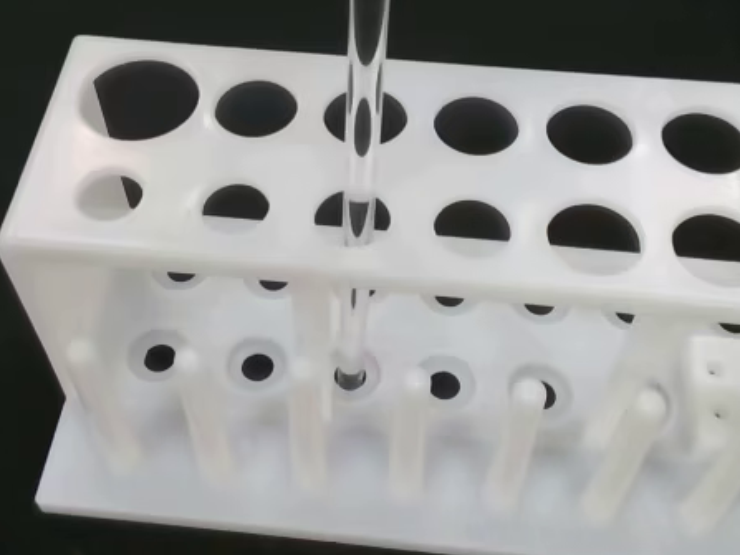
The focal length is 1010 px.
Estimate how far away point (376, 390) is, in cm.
30.4
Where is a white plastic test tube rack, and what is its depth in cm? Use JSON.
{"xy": [613, 270], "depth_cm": 23.2}
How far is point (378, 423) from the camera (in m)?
0.297
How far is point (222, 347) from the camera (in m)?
0.313
